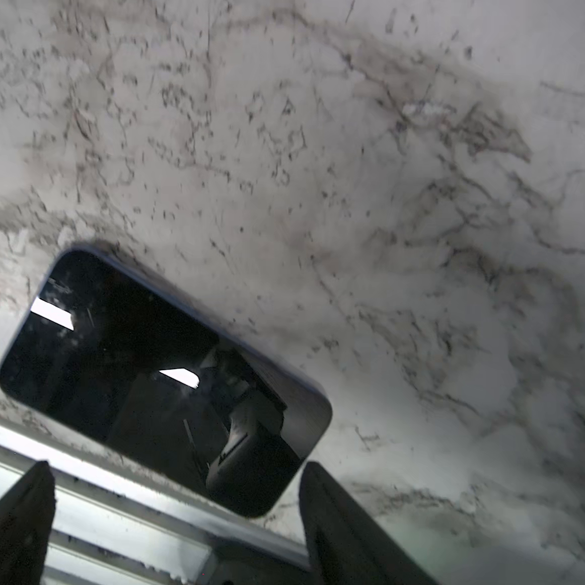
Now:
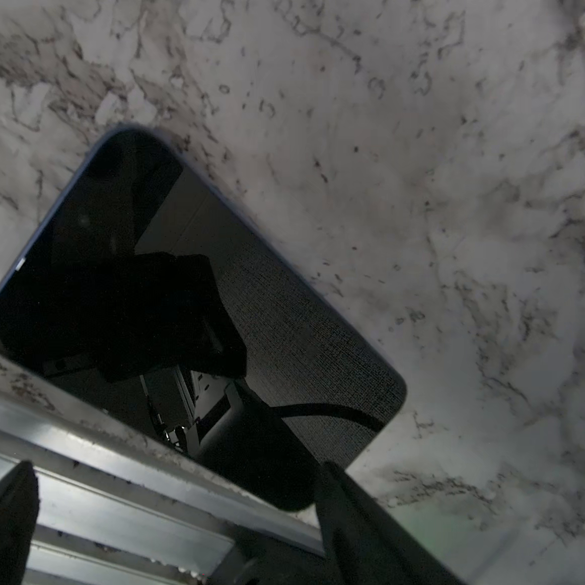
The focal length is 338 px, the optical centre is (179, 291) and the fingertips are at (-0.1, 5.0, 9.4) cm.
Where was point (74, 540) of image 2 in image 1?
[81, 544]
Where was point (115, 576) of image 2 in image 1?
[116, 578]
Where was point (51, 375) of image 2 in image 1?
[45, 410]
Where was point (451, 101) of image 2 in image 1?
[310, 184]
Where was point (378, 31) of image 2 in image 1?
[238, 153]
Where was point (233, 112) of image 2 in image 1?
[145, 222]
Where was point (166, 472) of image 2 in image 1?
[142, 485]
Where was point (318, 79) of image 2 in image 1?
[201, 191]
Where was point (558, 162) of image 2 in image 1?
[424, 208]
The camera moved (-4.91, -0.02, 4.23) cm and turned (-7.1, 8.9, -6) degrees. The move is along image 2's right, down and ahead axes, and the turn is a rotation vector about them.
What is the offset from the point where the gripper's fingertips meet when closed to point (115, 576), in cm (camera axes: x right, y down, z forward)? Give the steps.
In image 1: (116, 578)
Lens distortion: small
With the camera's turn undone = (116, 578) rotated by (7.1, -8.9, 6) degrees = (41, 513)
Disparity in x = 41 − 115 = -74 px
Pixels from centre = 41 − 179 = -138 px
Depth = (focal length × move right − pixels from centre × move ahead) / disparity = (338 × (-4.91) − (-138) × 4.23) / (-74) = (-1659.58 − (-583.74)) / (-74) = -1075.84 / (-74) = 14.5 cm
Right of the camera ≈ -2.8 cm
Down from the camera ≈ 11.5 cm
From the fingertips = (right, down, depth) − fingertips = (-2.8, 11.5, 14.5) − (-0.1, 5.0, 9.4) = (-2.7, 6.5, 5.1) cm
Between the fingers? no
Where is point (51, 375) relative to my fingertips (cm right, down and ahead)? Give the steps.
In image 1: (45, 410)
Lens distortion: small
With the camera's turn undone = (45, 410) rotated by (7.1, -8.9, 6) degrees = (-25, 354)
Disparity in x = -25 − 51 = -76 px
Pixels from centre = -25 − 179 = -204 px
Depth = (focal length × move right − pixels from centre × move ahead) / disparity = (338 × (-4.91) − (-204) × 4.23) / (-76) = (-1659.58 − (-862.92)) / (-76) = -796.66 / (-76) = 10.5 cm
Right of the camera = (x − centre x) × depth / focal length = (51 − 179) × 10.5 / 338 = -4.0 cm
Down from the camera = (y − centre y) × depth / focal length = (375 − 291) × 10.5 / 338 = 2.6 cm
From the fingertips = (right, down, depth) − fingertips = (-4.0, 2.6, 10.5) − (-0.1, 5.0, 9.4) = (-3.9, -2.4, 1.1) cm
Between the fingers? no
